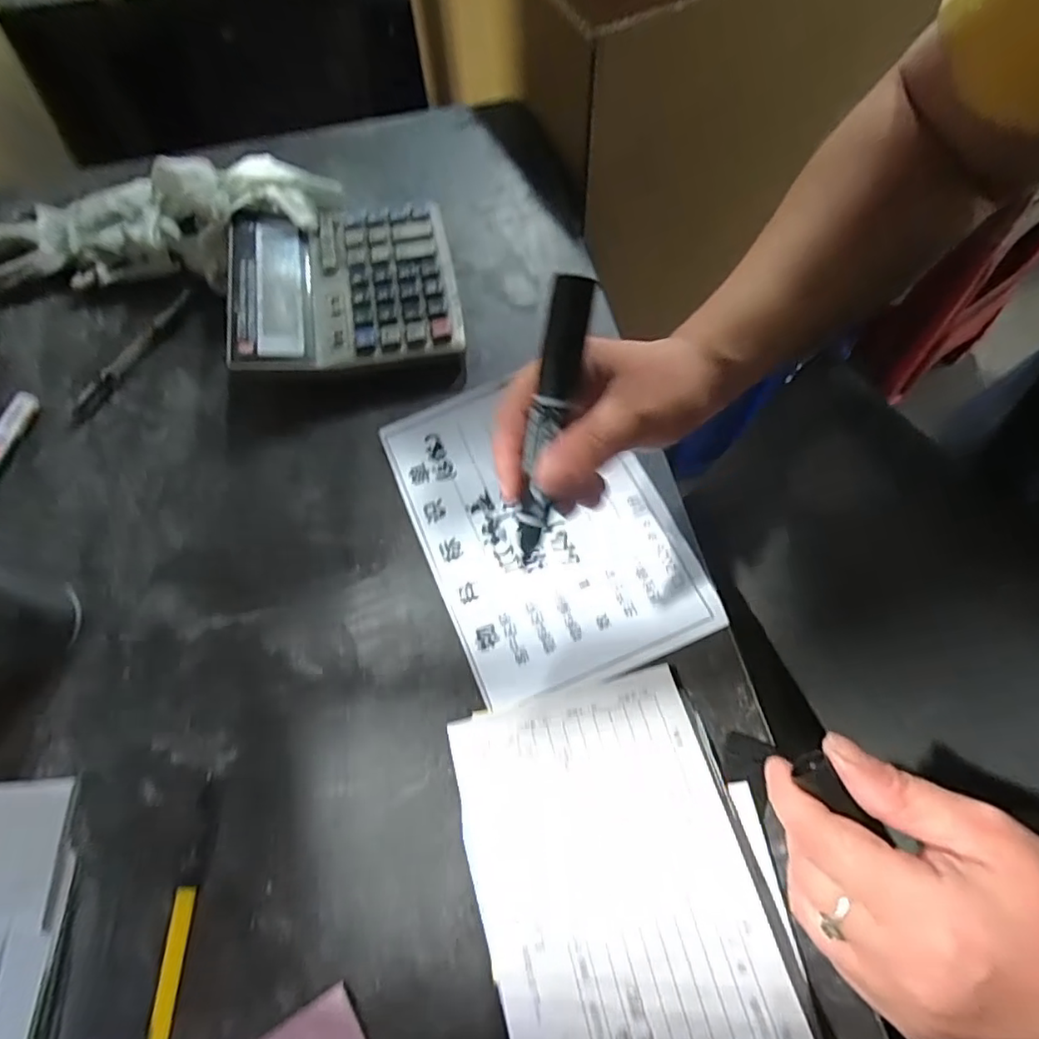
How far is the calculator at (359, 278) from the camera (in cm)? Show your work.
Endpoints: (227, 292), (458, 292)
True span ≈ 17.2 cm
Apparent span = 458 − 227 = 231 px
Focal length ≈ 600 px
Distance = focal length × true span / apparent span = 600 × 17.2 / 231 = 44.7 cm
